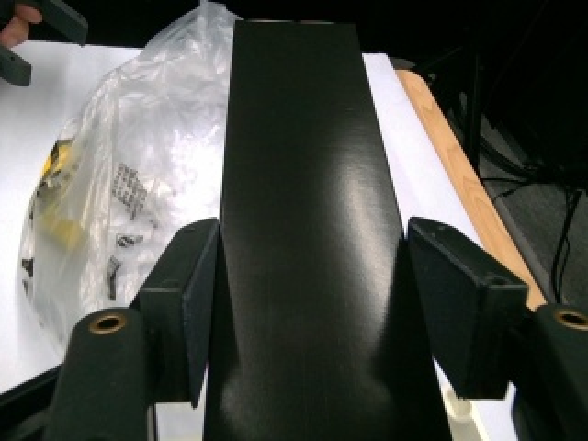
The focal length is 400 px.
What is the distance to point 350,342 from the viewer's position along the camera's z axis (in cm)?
7.6

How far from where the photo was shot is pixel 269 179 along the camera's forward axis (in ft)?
0.319

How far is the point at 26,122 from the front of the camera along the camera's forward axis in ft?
1.190

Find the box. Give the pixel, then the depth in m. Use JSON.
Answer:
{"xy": [304, 184], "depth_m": 0.097}

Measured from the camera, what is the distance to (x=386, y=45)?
1.319 metres

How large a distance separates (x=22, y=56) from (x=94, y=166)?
256mm

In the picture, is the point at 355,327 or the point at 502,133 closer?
the point at 355,327

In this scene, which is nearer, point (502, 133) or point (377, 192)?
point (377, 192)

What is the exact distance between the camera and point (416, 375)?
0.075m

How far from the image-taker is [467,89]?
56.14 inches

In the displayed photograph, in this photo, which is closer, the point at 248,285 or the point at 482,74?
the point at 248,285

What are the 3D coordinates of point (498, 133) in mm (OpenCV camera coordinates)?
(830, -354, 1646)

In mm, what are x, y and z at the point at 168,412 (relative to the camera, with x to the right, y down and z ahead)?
(-82, 125, 255)

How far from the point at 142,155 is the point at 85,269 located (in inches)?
6.08

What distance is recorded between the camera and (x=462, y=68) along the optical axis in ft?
4.566

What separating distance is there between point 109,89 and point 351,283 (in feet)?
0.920

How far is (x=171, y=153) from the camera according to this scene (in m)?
0.368

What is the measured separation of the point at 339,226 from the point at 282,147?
27mm
